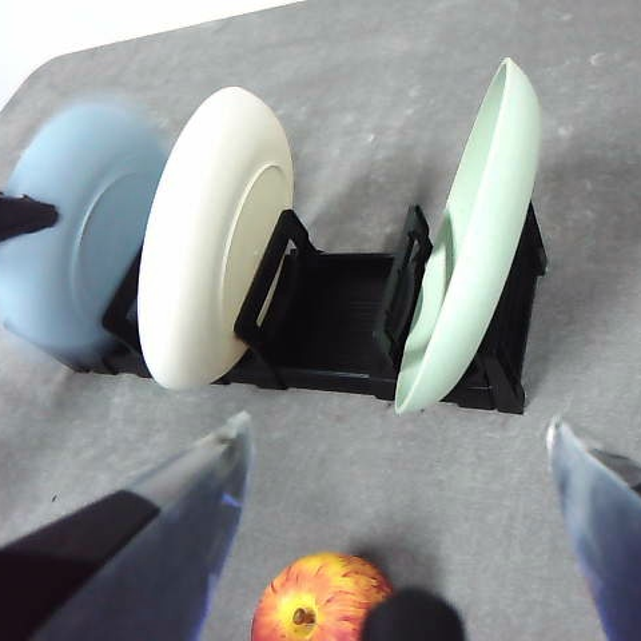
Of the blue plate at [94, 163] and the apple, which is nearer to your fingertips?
The apple.
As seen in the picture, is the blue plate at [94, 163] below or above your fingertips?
Above.
